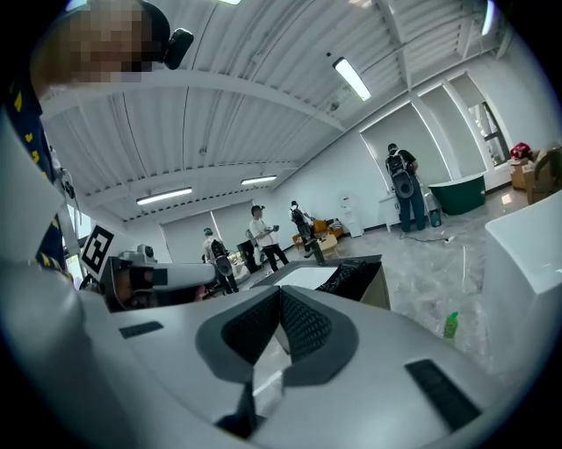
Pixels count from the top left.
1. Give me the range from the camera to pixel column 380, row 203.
It's 259 centimetres away.
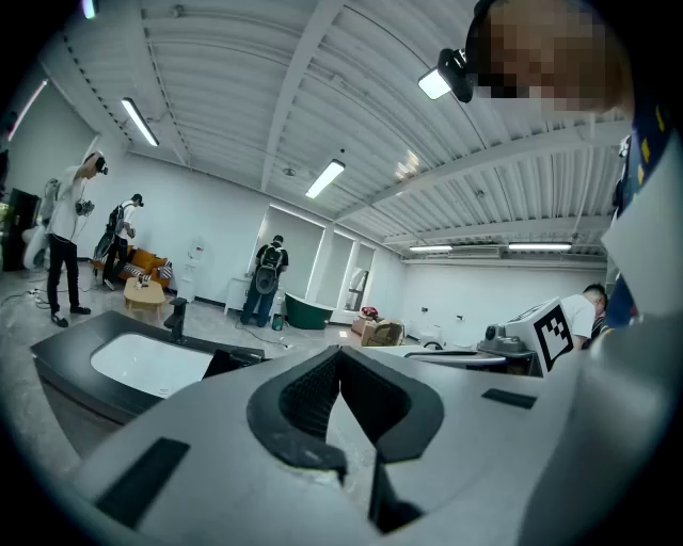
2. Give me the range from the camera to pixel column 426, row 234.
It's 364 centimetres away.
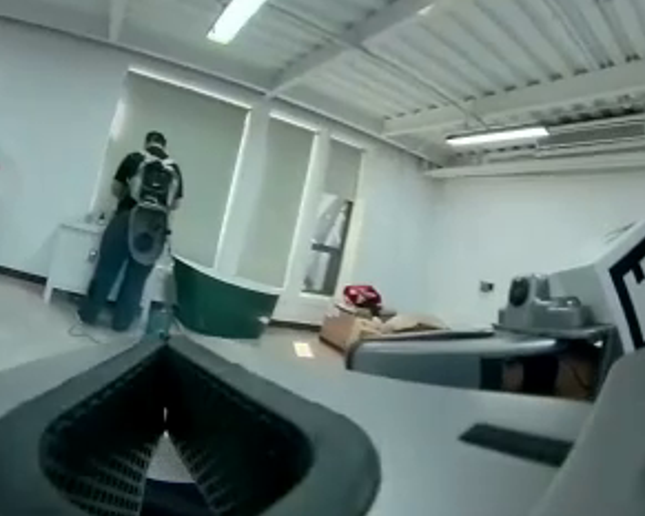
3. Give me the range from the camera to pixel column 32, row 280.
It's 252 centimetres away.
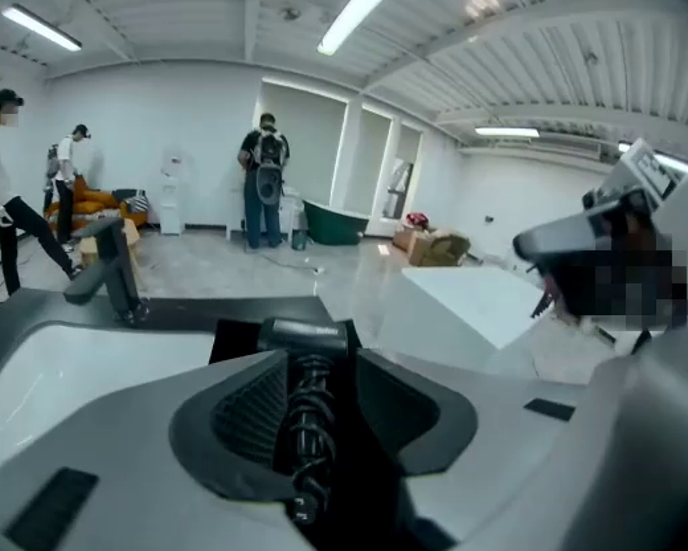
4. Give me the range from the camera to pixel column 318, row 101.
It's 264 centimetres away.
